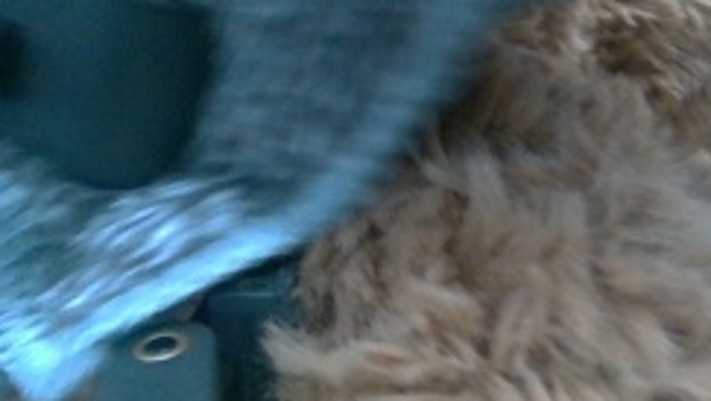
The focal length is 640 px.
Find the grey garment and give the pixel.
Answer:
(308, 21)

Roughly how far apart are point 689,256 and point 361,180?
38 millimetres

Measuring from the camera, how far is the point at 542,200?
73mm

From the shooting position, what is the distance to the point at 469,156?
7.7 cm

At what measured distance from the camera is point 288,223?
78 mm

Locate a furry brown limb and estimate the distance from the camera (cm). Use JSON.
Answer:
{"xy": [557, 285], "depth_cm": 6.7}

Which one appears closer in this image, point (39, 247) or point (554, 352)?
point (554, 352)

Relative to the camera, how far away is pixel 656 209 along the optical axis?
71mm

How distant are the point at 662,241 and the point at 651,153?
0.012 meters

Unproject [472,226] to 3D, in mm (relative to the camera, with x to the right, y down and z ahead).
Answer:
(14, 3, 72)

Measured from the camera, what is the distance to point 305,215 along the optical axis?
0.077 m

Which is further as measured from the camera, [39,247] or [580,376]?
[39,247]

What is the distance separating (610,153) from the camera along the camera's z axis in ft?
0.246

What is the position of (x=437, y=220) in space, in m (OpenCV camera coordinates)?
(0.010, 0.002, 0.073)

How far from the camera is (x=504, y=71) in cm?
8.1

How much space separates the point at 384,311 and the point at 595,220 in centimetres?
2.6

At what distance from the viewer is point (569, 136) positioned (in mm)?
77
